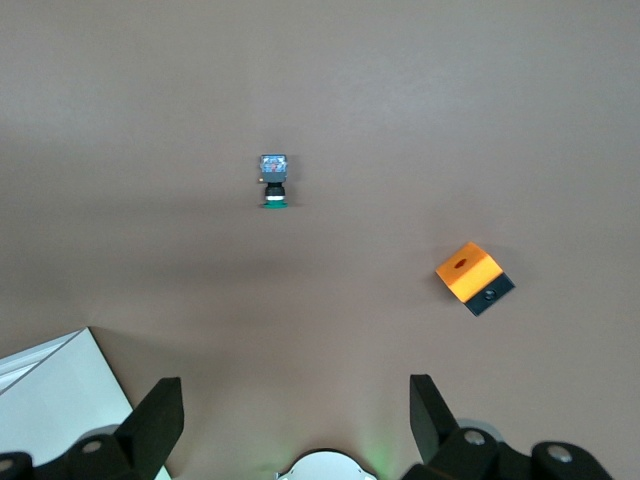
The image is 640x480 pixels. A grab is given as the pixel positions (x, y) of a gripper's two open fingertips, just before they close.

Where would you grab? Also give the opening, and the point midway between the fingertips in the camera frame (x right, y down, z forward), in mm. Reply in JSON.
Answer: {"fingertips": [[257, 180], [293, 180]], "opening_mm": 53, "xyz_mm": [-69, -91, 574]}

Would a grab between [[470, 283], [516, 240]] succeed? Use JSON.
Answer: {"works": false, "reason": "finger_hits_object"}

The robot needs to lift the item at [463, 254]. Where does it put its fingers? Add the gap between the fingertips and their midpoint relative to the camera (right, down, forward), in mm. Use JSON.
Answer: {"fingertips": [[450, 298], [499, 259]], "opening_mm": 90, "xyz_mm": [226, 57, 573]}

